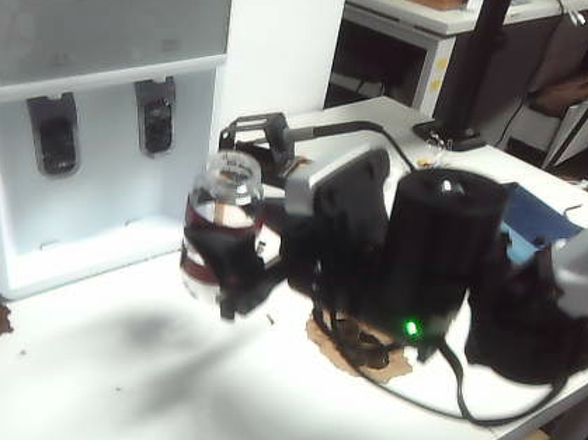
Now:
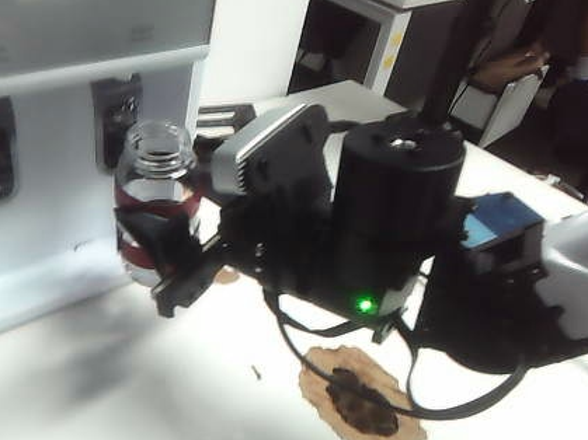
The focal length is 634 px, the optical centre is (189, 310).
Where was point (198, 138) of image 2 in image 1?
[237, 144]
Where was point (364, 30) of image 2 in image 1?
[413, 56]
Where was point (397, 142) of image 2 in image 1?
moved
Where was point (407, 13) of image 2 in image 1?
[451, 39]
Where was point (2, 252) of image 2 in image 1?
[67, 222]
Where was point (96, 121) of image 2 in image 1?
[138, 114]
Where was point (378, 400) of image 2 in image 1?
[371, 342]
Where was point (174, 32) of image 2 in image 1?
[198, 42]
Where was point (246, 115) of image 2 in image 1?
[277, 122]
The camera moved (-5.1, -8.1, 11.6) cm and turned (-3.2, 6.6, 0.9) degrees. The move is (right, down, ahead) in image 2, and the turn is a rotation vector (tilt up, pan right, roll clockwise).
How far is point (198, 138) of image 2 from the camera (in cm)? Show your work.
Match in image 1: (237, 144)
Lens distortion: small
With the camera's turn undone = (237, 144) rotated by (3.2, -6.6, -0.9) degrees = (161, 106)
Shift in x = 161 − 198 = -37 px
Pixels from centre = 161 − 189 = -28 px
Depth = (focal length × move right − pixels from centre × move ahead) / shift = (634 × (-5.1) − (-28) × 11.6) / (-37) = (-3233.4 − (-324.8)) / (-37) = -2908.6 / (-37) = 78.6 cm
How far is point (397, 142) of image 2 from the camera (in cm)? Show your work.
Match in image 1: it moved, so can't triangulate
Depth by eye ≈ 31.6 cm
